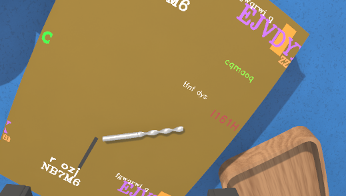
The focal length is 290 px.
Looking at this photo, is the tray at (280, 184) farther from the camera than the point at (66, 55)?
yes

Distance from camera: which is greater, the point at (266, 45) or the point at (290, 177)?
point at (290, 177)

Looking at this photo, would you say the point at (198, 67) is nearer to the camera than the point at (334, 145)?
yes

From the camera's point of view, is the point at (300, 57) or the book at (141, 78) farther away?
point at (300, 57)

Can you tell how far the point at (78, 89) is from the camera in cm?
16.8

